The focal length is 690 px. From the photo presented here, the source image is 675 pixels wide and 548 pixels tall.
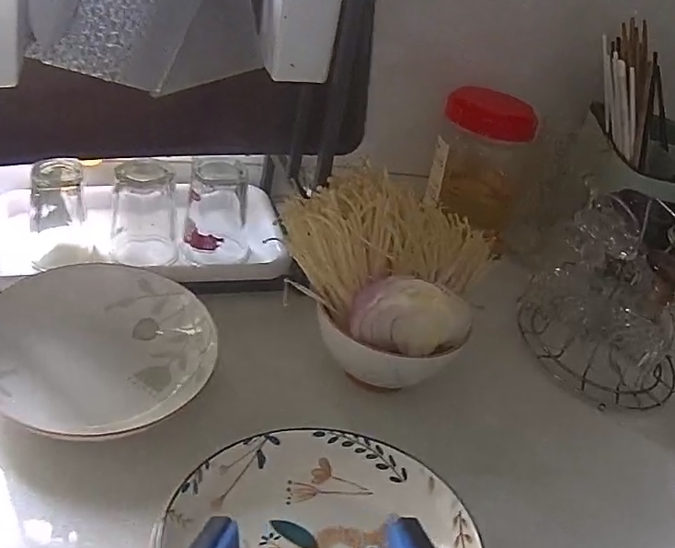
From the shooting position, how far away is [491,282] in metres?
0.692

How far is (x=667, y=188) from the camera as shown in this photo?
0.677m

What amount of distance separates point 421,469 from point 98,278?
29.7cm

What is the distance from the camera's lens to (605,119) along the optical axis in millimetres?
683

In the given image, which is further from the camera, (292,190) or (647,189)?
(647,189)

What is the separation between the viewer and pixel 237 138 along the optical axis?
0.561m

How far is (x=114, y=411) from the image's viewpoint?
1.489 feet

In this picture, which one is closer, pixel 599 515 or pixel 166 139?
pixel 599 515

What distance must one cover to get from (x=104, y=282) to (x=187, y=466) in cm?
18.0

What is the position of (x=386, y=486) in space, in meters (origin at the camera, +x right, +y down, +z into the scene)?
(0.031, 0.132, 0.416)

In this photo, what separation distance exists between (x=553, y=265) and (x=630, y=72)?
217mm

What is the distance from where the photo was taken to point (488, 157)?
2.130ft

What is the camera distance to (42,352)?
48.8 centimetres

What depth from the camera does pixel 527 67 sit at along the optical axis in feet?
2.274

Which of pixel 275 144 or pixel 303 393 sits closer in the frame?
pixel 303 393

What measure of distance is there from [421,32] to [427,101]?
0.248 ft

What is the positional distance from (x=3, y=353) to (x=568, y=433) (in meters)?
0.446

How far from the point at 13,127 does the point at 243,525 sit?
0.372 metres

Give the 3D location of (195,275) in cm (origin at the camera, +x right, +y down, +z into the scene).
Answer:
(-11.9, 0.0, 57.4)

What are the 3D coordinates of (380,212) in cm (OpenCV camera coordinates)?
(3.2, -4.6, 51.2)

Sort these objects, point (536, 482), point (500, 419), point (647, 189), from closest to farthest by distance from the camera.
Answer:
point (536, 482), point (500, 419), point (647, 189)

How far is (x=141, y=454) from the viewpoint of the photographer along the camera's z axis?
43.4 centimetres

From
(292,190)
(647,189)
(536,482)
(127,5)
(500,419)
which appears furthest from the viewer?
(647,189)
